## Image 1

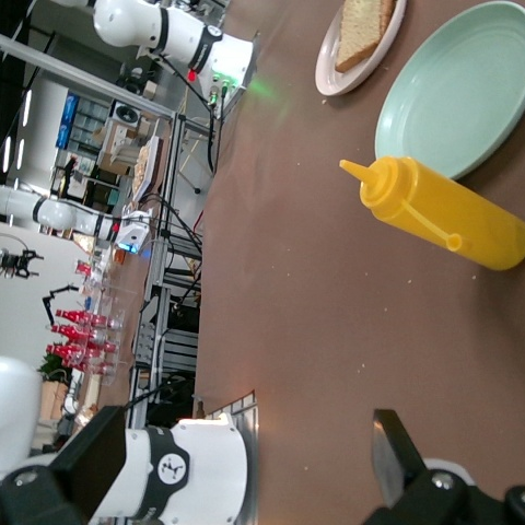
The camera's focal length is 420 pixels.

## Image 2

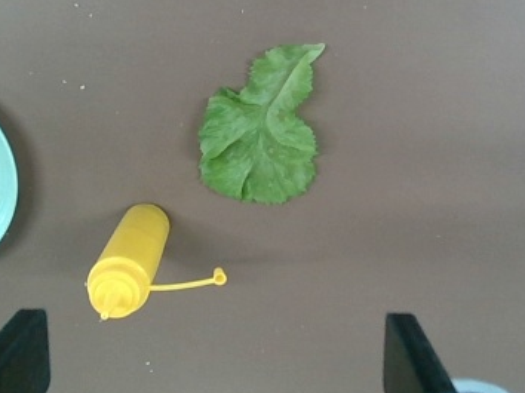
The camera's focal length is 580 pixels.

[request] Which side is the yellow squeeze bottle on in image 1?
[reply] right
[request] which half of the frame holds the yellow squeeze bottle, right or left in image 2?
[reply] left
